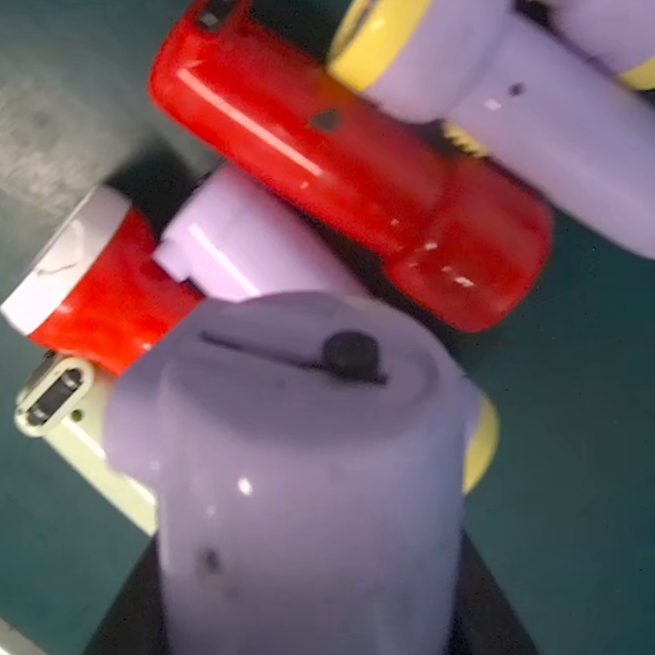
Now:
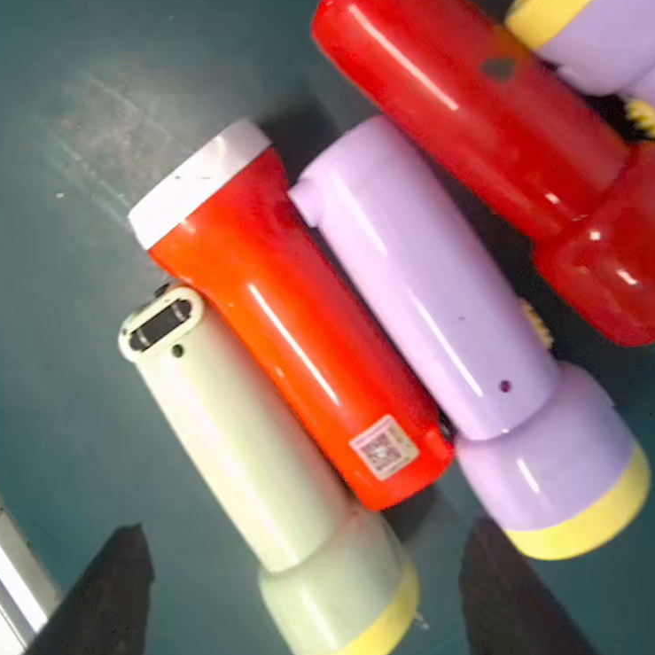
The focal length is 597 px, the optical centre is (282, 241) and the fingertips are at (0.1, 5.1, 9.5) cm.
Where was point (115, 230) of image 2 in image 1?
out of view
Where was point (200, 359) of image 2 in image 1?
[100, 418]
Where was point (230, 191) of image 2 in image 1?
[98, 267]
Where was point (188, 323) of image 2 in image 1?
[82, 389]
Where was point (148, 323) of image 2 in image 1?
[42, 399]
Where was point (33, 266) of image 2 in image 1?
out of view
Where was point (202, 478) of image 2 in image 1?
[125, 516]
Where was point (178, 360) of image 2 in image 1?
[79, 423]
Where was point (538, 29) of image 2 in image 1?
[357, 77]
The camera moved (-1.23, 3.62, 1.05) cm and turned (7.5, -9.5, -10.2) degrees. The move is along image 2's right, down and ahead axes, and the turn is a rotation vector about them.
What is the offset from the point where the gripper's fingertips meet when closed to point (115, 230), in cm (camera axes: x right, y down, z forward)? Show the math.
Match in image 1: out of view, so can't triangulate
Depth by eye ≈ 22.1 cm
Right of the camera = (x - centre x) · depth / focal length = (115 - 282) · 22.1 / 597 = -6.2 cm
Down from the camera = (y - centre y) · depth / focal length = (230 - 241) · 22.1 / 597 = -0.4 cm
From the fingertips = (right, down, depth) - fingertips = (-6.2, -0.4, 22.1) - (0.1, 5.1, 9.5) = (-6.3, -5.5, 12.6) cm
Would closing now pinch that exact spot? no
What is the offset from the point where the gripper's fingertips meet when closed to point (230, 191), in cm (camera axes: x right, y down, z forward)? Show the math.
Match in image 1: (98, 267)
Lens distortion: small
With the camera's turn undone = (98, 267) rotated by (-7.5, 9.5, 10.2) degrees = (192, 320)
Parallax in y = 320 - 191 = 129 px
Pixels from centre = 320 - 241 = 79 px
Depth = (focal length · move down - pixels from centre · move ahead) / parallax = (597 · 3.62 - 79 · 1.05) / 129 = (2161.14 - 82.95) / 129 = 2078.19 / 129 = 16.1 cm
Right of the camera = (x - centre x) · depth / focal length = (230 - 282) · 16.1 / 597 = -1.4 cm
Down from the camera = (y - centre y) · depth / focal length = (191 - 241) · 16.1 / 597 = -1.3 cm
From the fingertips = (right, down, depth) - fingertips = (-1.4, -1.3, 16.1) - (0.1, 5.1, 9.5) = (-1.5, -6.4, 6.6) cm
Would closing now pinch that exact spot? no
